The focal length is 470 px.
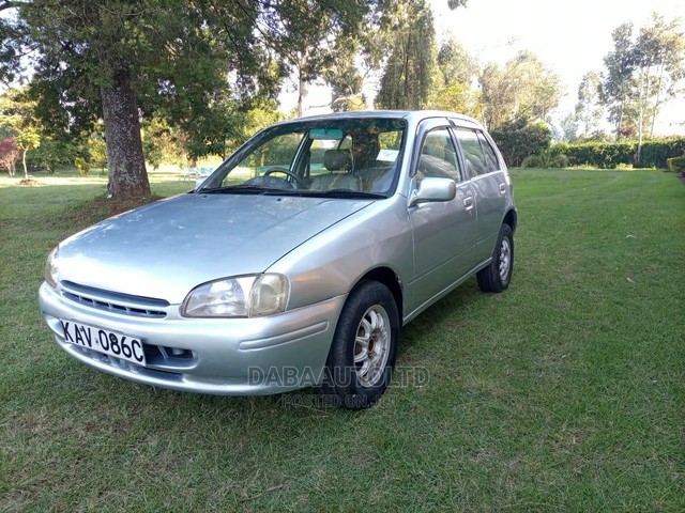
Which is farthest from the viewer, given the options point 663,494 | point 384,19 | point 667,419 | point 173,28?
point 384,19

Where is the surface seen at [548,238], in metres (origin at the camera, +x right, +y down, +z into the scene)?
(2.98, -0.26, 6.82)

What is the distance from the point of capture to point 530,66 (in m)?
39.4

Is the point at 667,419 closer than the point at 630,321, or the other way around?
the point at 667,419

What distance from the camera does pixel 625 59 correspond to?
43594mm

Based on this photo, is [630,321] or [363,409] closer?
[363,409]

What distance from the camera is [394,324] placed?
8.66 ft

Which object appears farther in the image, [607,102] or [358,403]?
[607,102]

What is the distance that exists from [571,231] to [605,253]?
5.33 feet

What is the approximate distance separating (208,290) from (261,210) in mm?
790

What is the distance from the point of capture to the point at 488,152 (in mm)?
4352

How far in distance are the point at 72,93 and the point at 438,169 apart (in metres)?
9.17

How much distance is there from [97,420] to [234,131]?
9.22 metres

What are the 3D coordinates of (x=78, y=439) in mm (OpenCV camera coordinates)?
(-1261, 877, 2256)

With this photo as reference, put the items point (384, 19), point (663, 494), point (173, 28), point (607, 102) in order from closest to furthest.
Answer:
point (663, 494), point (173, 28), point (384, 19), point (607, 102)

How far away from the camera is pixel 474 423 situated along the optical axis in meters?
2.37

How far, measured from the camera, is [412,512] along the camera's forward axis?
1835mm

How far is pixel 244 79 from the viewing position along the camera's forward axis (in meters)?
10.4

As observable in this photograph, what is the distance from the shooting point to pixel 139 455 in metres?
2.15

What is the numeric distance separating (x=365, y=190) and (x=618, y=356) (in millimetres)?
1948

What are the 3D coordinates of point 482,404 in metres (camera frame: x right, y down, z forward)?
(0.75, 0.80, 2.54)

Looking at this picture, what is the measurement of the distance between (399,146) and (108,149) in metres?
7.61

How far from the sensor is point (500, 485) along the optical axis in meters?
1.96
